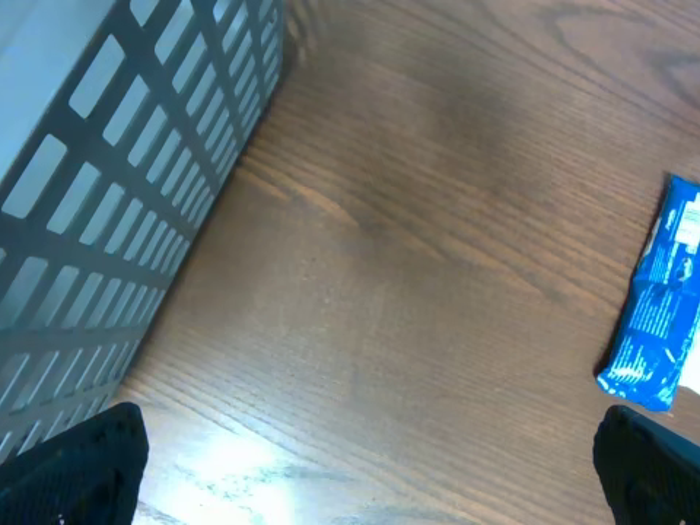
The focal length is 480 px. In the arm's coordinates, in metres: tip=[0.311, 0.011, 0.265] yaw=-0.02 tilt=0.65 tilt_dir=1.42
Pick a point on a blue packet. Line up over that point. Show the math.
Blue packet: pixel (638, 378)
Going straight down, the gripper lands at: (329, 374)
Offset right in the picture: about 0.237 m
Offset up in the picture: about 0.000 m
Picture right, in the arm's axes = (cos(yaw), sin(yaw)) = (cos(-0.02), sin(-0.02)) = (1.000, -0.020)
Picture up, in the arm's axes = (-sin(yaw), cos(yaw)) = (0.020, 1.000)
Move = offset right * picture right + offset up * picture up = 0.237 * (1.000, -0.020) + 0.000 * (0.020, 1.000) = (0.237, -0.005) m
Goal = tip + move = (0.311, 0.011) + (0.237, -0.005) = (0.548, 0.006) m
Distance to move = sqrt(0.237^2 + (-0.005)^2) = 0.237 m
Already lined up (within 0.02 m)? 0.237 >= 0.02, so no
